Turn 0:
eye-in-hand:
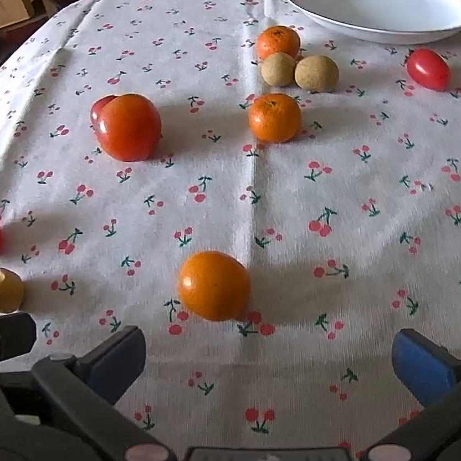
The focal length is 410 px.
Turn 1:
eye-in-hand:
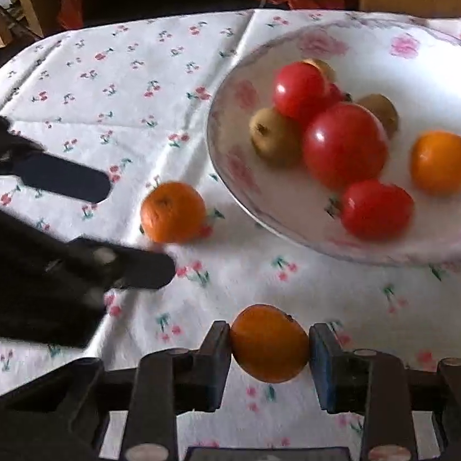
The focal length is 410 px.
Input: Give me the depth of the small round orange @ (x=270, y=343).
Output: It's roughly 5.1 inches from the lens.
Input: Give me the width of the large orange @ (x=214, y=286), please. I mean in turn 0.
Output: Close to 1.3 inches.
